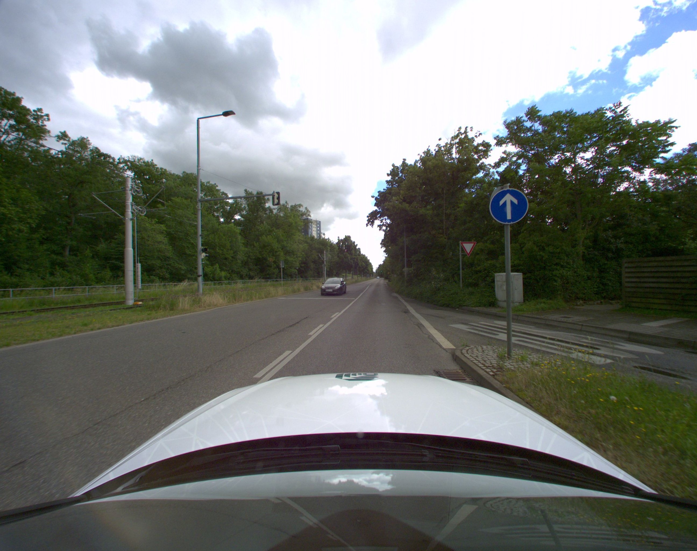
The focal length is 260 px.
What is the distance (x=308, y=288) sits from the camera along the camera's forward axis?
2920cm

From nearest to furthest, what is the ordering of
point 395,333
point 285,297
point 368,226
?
point 395,333
point 285,297
point 368,226

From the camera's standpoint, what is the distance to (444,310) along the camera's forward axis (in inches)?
481

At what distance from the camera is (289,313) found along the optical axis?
1121 cm

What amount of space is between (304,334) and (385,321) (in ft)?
10.4

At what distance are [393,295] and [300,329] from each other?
15539mm

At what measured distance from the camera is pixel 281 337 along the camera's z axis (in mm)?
6659

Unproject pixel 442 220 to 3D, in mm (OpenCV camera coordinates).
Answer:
(6627, -3918, 19481)

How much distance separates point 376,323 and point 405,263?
16021mm

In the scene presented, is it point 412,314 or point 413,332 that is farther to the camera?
point 412,314

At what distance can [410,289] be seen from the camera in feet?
64.8

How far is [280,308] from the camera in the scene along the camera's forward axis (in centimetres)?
1324

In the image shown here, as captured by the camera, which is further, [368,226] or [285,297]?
[368,226]

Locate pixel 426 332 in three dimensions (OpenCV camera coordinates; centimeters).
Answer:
(202, 159, 721)

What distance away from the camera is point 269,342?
20.6ft

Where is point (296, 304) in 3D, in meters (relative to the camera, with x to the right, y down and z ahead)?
(-3.23, 1.74, 14.78)

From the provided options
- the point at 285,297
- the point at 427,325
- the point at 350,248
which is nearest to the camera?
the point at 427,325

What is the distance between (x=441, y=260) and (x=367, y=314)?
10.5m

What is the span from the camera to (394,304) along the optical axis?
48.4ft

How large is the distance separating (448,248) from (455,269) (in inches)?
80.7

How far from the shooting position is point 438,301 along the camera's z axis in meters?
14.4

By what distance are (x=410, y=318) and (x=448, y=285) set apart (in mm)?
6285
